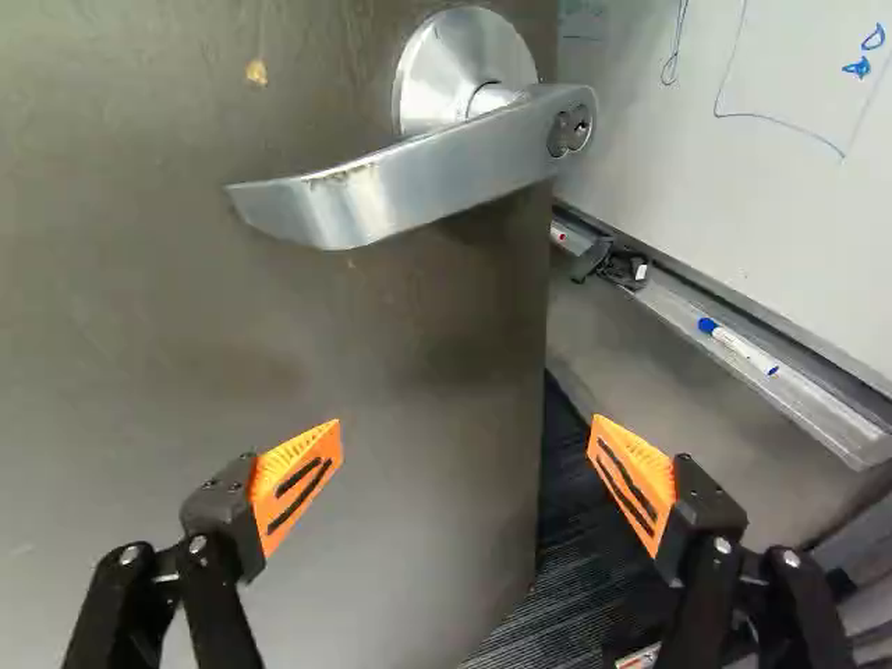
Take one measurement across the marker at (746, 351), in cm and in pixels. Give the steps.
Real size ≈ 12.5 cm
Edge pixels: (699, 319), (776, 372)
Apparent size = √((776 − 699)² + (372 − 319)²) = 93 px
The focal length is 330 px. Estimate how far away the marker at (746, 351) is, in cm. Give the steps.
Depth = focal length × real size ÷ apparent size = 330 × 12.5 ÷ 93 = 44.4 cm
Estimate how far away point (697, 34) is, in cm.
46.1
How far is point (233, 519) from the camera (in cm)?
10.8
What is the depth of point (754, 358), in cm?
44.9
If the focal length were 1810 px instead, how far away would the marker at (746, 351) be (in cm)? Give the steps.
Depth = focal length × real size ÷ apparent size = 1810 × 12.5 ÷ 93 = 243.3 cm
